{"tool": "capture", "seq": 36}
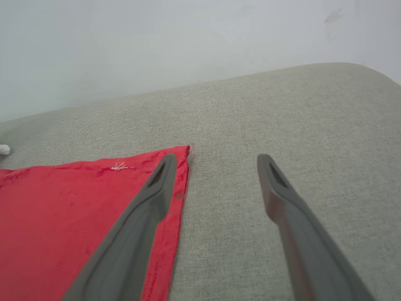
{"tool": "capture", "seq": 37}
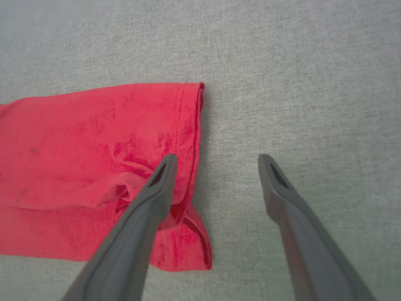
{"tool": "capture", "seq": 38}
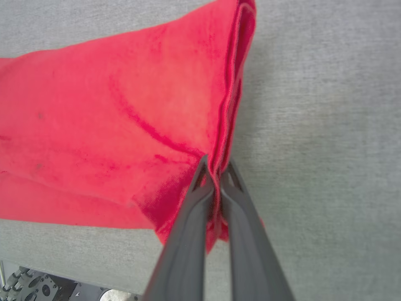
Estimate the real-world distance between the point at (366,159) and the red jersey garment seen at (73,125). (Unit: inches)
8
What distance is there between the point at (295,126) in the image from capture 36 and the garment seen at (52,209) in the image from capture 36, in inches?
11
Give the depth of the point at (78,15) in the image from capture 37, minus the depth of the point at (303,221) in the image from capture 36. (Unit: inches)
7
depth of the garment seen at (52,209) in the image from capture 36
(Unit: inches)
8
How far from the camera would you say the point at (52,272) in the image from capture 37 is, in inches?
7
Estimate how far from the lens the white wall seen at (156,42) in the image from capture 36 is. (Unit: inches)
19
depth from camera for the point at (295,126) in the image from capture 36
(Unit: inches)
9
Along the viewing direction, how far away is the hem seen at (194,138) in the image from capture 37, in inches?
6
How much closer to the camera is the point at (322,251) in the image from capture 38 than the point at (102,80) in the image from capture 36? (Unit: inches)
17
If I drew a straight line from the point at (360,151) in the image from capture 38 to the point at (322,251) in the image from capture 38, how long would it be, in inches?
3
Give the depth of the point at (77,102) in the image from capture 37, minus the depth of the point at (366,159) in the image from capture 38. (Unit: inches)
3
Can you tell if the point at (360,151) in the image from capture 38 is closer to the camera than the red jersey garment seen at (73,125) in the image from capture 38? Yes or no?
Yes
